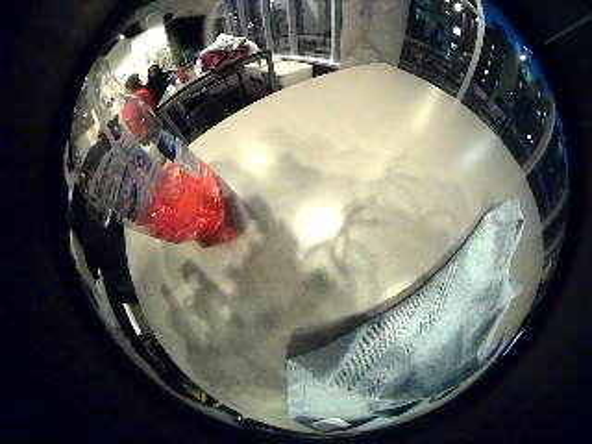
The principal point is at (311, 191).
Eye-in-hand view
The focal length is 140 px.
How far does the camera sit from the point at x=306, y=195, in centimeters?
13.3
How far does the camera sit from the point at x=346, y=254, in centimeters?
10.5
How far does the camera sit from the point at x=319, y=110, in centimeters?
20.8
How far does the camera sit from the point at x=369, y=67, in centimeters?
35.8
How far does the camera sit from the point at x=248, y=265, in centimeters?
9.9
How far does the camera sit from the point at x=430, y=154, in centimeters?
16.1
